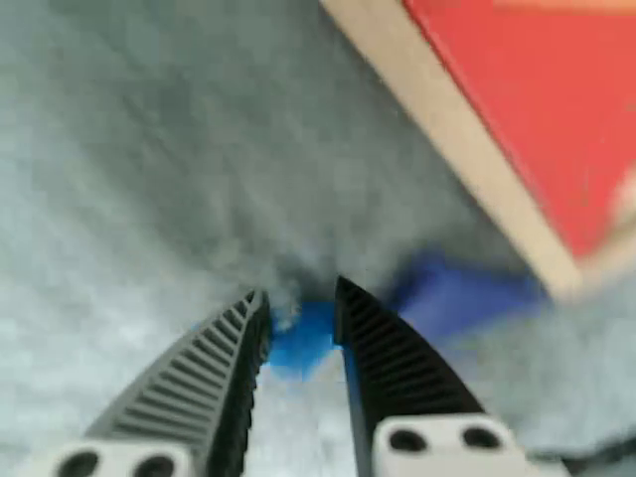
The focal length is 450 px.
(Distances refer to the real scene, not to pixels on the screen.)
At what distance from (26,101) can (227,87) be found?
41mm

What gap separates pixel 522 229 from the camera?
118mm

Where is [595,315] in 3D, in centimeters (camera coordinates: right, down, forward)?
(10.2, 2.9, 16.1)

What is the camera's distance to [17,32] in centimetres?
8.5

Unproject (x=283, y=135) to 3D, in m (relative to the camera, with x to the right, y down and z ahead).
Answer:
(-0.005, -0.022, 0.103)

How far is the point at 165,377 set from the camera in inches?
3.56

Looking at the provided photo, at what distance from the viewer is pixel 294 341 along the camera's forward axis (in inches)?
5.23

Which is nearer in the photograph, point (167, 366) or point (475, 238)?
point (167, 366)

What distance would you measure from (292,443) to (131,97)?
0.543ft

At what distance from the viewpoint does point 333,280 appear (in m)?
0.135

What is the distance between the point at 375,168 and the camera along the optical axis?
0.365 feet

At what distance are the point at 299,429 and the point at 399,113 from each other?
146mm

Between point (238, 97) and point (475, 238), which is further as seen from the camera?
point (475, 238)

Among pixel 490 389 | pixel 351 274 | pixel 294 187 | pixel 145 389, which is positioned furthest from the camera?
pixel 490 389

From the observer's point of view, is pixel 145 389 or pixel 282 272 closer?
pixel 145 389

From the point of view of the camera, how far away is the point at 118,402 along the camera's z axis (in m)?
0.084

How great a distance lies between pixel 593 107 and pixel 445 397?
6.7 centimetres

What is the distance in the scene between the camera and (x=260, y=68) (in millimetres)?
93

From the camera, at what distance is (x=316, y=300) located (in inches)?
5.47

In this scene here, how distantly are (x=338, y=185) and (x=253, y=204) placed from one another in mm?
22

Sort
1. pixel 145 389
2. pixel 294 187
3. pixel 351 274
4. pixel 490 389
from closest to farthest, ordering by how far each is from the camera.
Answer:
pixel 145 389 → pixel 294 187 → pixel 351 274 → pixel 490 389

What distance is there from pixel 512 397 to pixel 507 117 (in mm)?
148

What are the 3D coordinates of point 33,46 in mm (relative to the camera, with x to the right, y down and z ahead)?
(-53, -36, 87)
